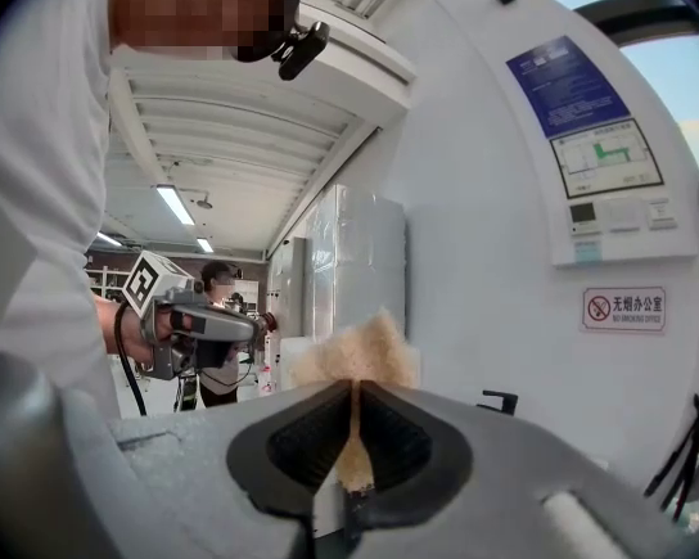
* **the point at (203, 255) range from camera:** 497.8cm
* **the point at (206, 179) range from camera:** 205.1cm
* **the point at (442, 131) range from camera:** 74.3cm
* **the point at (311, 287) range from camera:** 95.4cm
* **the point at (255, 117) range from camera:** 126.5cm
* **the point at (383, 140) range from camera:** 115.2cm
